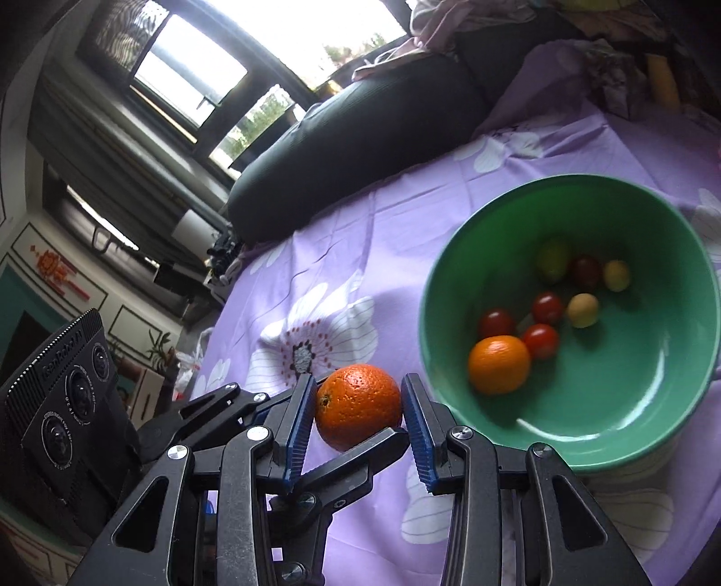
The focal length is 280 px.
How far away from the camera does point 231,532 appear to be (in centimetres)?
4.0

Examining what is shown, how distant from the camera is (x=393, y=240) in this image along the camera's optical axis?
37.8 centimetres

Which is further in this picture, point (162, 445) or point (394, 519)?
point (394, 519)

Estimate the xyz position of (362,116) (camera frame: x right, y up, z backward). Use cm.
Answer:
(0.7, 39.2, -46.3)

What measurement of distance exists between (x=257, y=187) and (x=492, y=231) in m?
0.646

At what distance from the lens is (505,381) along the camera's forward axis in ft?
0.522

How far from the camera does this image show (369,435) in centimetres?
10.2

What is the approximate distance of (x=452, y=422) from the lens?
84 millimetres

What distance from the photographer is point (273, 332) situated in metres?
0.389

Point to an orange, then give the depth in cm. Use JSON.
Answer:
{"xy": [358, 405], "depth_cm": 10.3}

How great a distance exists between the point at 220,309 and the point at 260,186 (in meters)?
1.048

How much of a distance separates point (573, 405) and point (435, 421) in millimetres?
137

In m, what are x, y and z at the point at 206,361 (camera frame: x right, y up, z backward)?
(-0.364, -0.123, -0.580)

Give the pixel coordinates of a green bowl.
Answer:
(666, 405)

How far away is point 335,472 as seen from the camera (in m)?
0.084

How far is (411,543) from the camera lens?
13.0cm

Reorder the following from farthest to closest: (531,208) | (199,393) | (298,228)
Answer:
(298,228)
(199,393)
(531,208)

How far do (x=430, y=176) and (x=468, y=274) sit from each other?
281 millimetres

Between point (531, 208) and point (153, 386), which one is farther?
point (153, 386)
